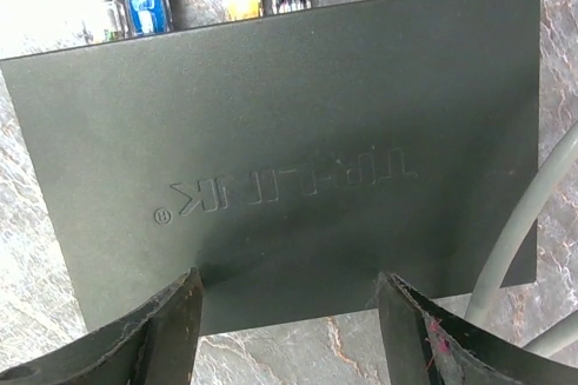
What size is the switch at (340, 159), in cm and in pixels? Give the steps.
True size ≈ 15.8 cm
Edge pixels: (47, 207), (537, 127)
Size in pixels = √((537 - 47)² + (207 - 127)²) = 496 px
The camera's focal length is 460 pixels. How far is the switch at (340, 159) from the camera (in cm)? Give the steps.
Distance = focal length × true size / size in pixels = 460 × 15.8 / 496 = 14.7 cm
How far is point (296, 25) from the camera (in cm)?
13.2
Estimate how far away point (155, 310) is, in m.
0.11
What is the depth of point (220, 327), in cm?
16.2
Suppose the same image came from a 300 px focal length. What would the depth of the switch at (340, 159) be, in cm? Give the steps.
Distance = focal length × true size / size in pixels = 300 × 15.8 / 496 = 9.6 cm
